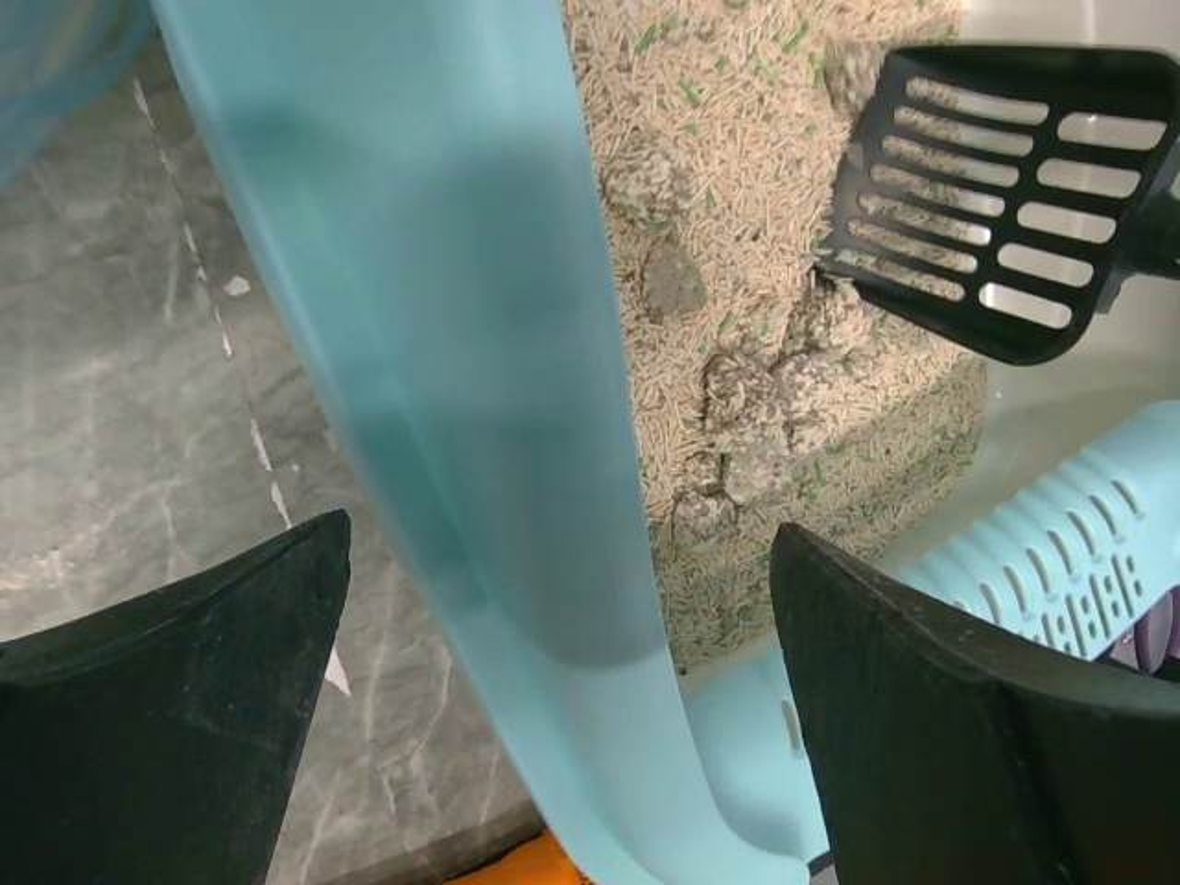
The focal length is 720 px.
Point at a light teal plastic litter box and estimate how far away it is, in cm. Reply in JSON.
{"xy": [399, 148], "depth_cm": 11.1}
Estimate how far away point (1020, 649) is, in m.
0.082
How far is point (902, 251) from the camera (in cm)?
29.2
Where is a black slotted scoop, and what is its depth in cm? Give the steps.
Position in the image: (1002, 198)
Edges: (995, 358), (1004, 44)
Apparent size = √((1004 − 995)² + (358 − 44)²) = 314 px
Real size ≈ 11.2 cm
Distance = focal length × real size ÷ apparent size = 720 × 11.2 ÷ 314 = 25.7 cm
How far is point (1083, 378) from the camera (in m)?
0.324
